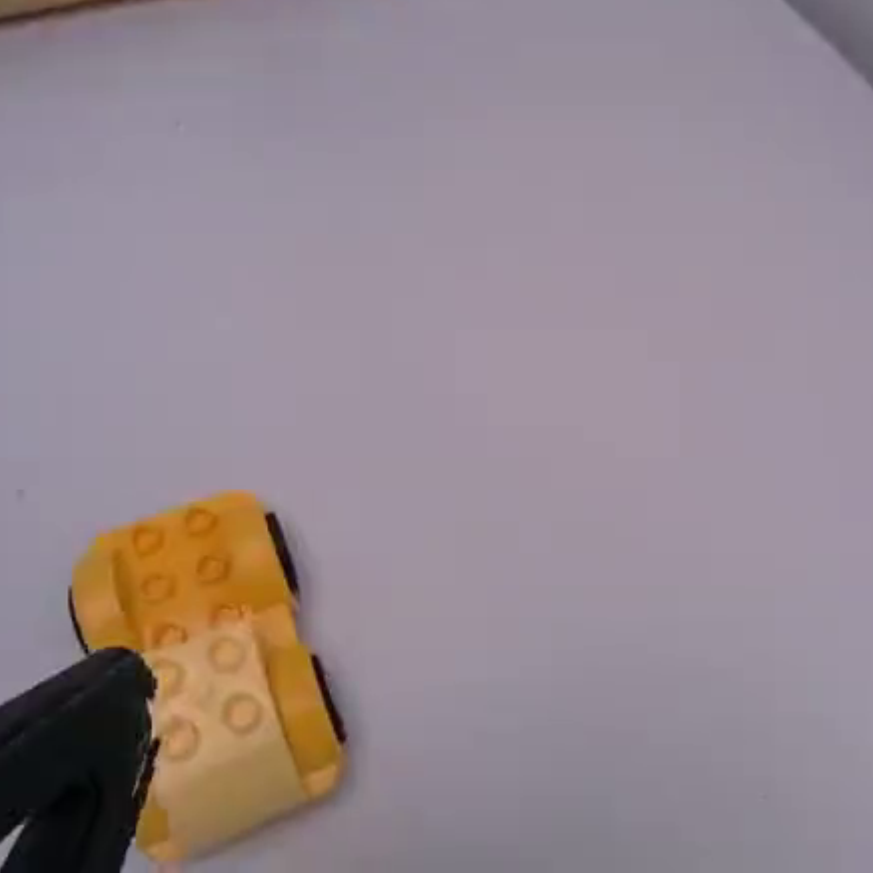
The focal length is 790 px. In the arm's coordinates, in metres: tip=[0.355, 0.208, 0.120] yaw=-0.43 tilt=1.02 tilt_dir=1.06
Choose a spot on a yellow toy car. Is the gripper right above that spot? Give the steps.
Yellow toy car: at (188, 588)
Spot straight below the gripper: (465, 807)
Error right in the picture ≈ -0.085 m
Error up in the picture ≈ 0.056 m
Picture right, in the arm's axes = (cos(yaw), sin(yaw)) = (cos(-0.43), sin(-0.43)) = (0.909, -0.417)
Picture up, in the arm's axes = (-sin(yaw), cos(yaw)) = (0.417, 0.909)
Move = error right · picture right + error up · picture up = -0.085 · (0.909, -0.417) + 0.056 · (0.417, 0.909) = (-0.054, 0.086) m
New position = tip + move = (0.355, 0.208) + (-0.054, 0.086) = (0.301, 0.294) m
Length of the move = √((-0.054)² + 0.086²) = 0.102 m
Lined up (within 0.02 m)? 0.102 ≥ 0.02, so no
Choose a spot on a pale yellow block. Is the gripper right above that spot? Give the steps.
Pale yellow block: at (228, 778)
Spot straight below the gripper: (465, 807)
Error right in the picture ≈ -0.061 m
Error up in the picture ≈ 0.003 m
Picture right, in the arm's axes = (cos(yaw), sin(yaw)) = (cos(-0.43), sin(-0.43)) = (0.909, -0.417)
Picture up, in the arm's axes = (-sin(yaw), cos(yaw)) = (0.417, 0.909)
Move = error right · picture right + error up · picture up = -0.061 · (0.909, -0.417) + 0.003 · (0.417, 0.909) = (-0.054, 0.028) m
New position = tip + move = (0.355, 0.208) + (-0.054, 0.028) = (0.301, 0.236) m
Length of the move = √((-0.054)² + 0.028²) = 0.061 m
Lined up (within 0.02 m)? 0.061 ≥ 0.02, so no
